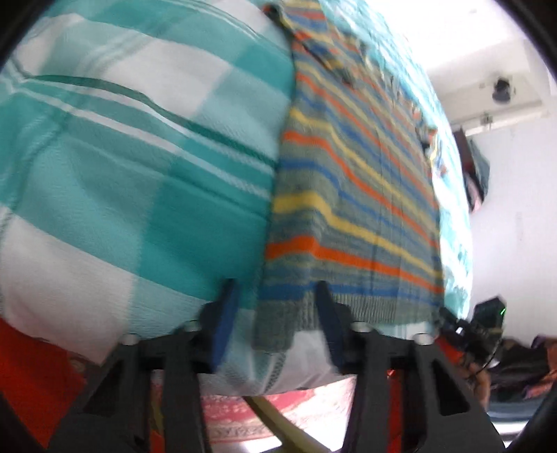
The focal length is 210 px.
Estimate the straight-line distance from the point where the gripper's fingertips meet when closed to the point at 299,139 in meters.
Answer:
0.102

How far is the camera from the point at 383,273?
0.183 m

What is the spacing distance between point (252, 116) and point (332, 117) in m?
0.085

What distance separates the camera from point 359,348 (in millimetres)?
66

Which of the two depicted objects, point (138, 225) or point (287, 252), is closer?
point (138, 225)

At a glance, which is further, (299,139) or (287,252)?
(299,139)

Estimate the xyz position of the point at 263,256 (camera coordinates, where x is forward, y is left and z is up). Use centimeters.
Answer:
(12.0, 0.7, -1.5)

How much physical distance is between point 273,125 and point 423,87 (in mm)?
909

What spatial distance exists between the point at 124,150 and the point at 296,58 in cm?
19.4

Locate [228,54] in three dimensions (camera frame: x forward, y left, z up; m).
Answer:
(0.124, 0.038, 0.139)

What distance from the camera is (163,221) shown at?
0.091 metres

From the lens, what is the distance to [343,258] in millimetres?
155

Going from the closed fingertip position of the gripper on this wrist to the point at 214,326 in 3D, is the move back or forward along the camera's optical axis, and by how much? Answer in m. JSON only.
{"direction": "back", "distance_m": 0.061}

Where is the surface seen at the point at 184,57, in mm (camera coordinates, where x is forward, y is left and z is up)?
(105, 64, 122)

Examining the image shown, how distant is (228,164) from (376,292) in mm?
163

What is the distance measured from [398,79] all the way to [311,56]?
0.359m

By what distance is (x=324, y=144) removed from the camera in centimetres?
15.3

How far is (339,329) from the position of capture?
76 millimetres

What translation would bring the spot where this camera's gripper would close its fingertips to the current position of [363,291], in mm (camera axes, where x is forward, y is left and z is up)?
(34, -74, -17)

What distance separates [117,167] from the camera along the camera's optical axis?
7.9 centimetres

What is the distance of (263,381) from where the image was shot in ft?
0.343

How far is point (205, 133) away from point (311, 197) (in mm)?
74

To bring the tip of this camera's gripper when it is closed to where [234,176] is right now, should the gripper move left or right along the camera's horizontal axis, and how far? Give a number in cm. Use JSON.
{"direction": "left", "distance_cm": 2.3}

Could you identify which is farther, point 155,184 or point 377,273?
point 377,273

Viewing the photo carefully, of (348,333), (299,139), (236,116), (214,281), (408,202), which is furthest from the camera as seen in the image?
(408,202)

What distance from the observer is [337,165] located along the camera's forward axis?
0.527 feet

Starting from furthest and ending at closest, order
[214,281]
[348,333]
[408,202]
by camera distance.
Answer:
[408,202] > [214,281] > [348,333]
